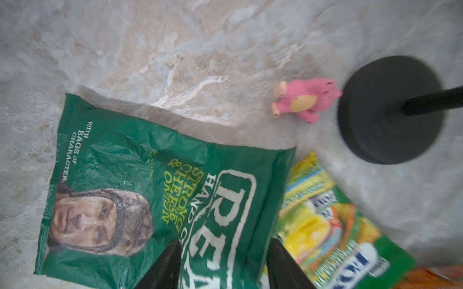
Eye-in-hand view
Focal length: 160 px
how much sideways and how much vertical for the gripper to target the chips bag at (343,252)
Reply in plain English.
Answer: 13.4 centimetres to the right and 8.2 centimetres down to line up with the chips bag at (343,252).
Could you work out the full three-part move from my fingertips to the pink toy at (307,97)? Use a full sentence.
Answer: Head 8.7 centimetres to the right, 6.2 centimetres up and 10.6 centimetres forward.
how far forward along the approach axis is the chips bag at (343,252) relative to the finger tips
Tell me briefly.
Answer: 5.1 centimetres forward.
